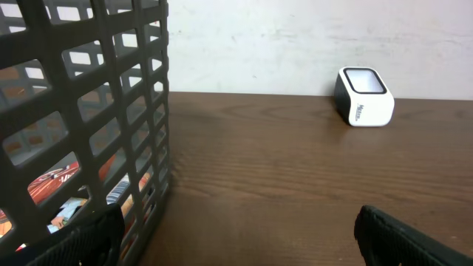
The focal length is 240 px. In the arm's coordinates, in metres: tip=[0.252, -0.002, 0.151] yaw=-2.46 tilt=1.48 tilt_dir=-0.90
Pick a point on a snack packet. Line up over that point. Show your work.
Snack packet: at (55, 177)
Going straight down, the gripper lands: below the image
Offset right in the image ≈ -0.164 m
Offset up in the image ≈ 0.101 m
Image right, in the arm's axes = (cos(yaw), sin(yaw)) = (cos(-2.46), sin(-2.46)) = (-0.777, -0.630)
Image up, in the arm's axes = (-sin(yaw), cos(yaw)) = (0.630, -0.777)
Move = offset right × image right + offset up × image up = -0.164 × (-0.777, -0.630) + 0.101 × (0.630, -0.777) = (0.191, 0.025) m
Target = tip + move = (0.252, -0.002) + (0.191, 0.025) = (0.443, 0.023) m
Distance to move = √(0.191² + 0.025²) = 0.193 m
Lined up to begin with (within 0.02 m)? 0.193 ≥ 0.02, so no
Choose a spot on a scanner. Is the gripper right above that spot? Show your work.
Scanner: at (366, 100)
Going straight down, the gripper lands: below the image
Offset right in the image ≈ 0.247 m
Offset up in the image ≈ 0.356 m
Image right, in the arm's axes = (cos(yaw), sin(yaw)) = (cos(-2.46), sin(-2.46)) = (-0.777, -0.630)
Image up, in the arm's axes = (-sin(yaw), cos(yaw)) = (0.630, -0.777)
Move = offset right × image right + offset up × image up = 0.247 × (-0.777, -0.630) + 0.356 × (0.630, -0.777) = (0.032, -0.432) m
Target = tip + move = (0.252, -0.002) + (0.032, -0.432) = (0.284, -0.434) m
Distance to move = √(0.032² + (-0.432)²) = 0.433 m
Lined up (within 0.02 m)? 0.433 ≥ 0.02, so no
